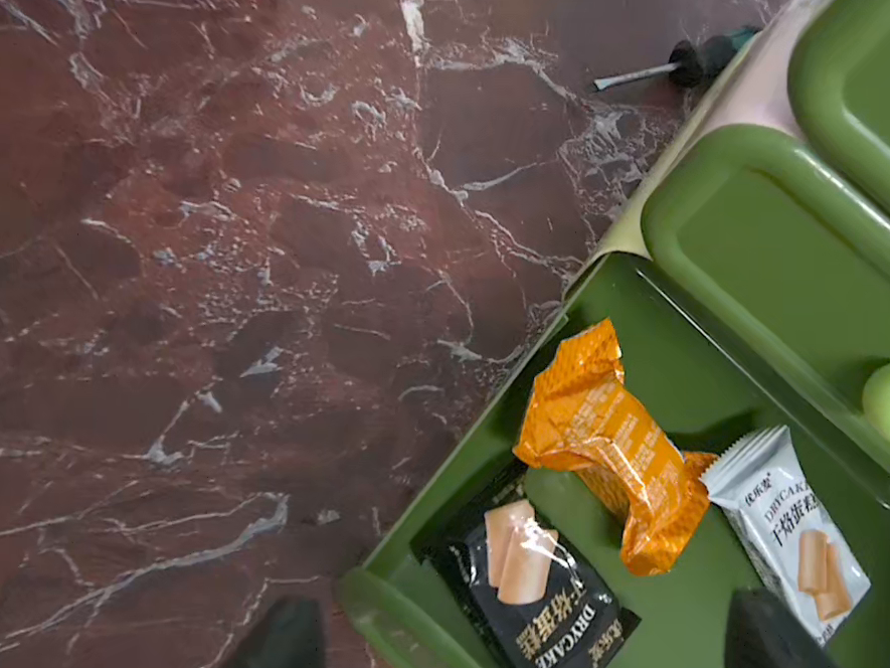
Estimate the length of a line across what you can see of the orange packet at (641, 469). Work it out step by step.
Actual span: about 8.4 cm
Edges: (545, 370), (697, 526)
Span in pixels = sqrt((697 - 545)^2 + (526 - 370)^2) = 218 px
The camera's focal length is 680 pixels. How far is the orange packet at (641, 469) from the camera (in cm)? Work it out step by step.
Distance = focal length * actual span / span in pixels = 680 * 8.4 / 218 = 26.2 cm
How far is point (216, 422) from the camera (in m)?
0.241
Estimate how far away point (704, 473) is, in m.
0.275
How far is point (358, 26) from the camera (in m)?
0.354
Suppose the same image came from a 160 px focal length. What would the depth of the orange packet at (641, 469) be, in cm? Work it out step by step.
Distance = focal length * actual span / span in pixels = 160 * 8.4 / 218 = 6.2 cm
